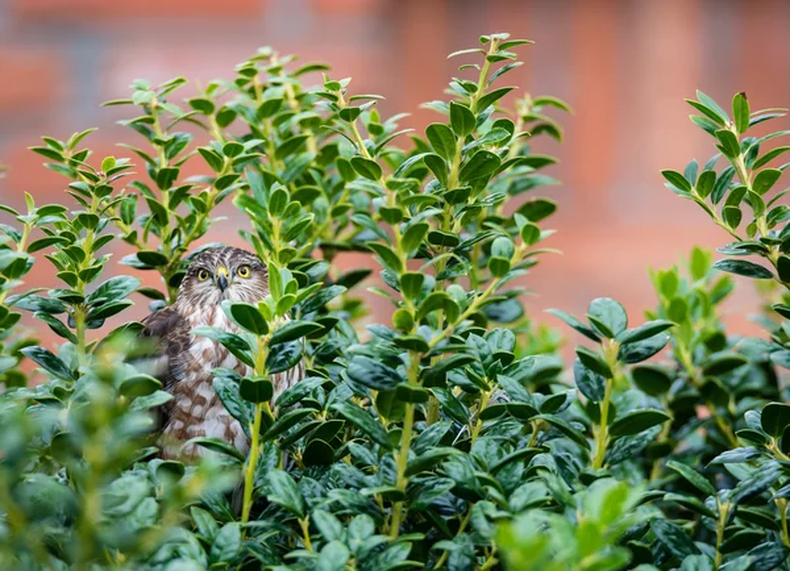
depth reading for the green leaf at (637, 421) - 86.1 centimeters
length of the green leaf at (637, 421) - 3.2 centimeters
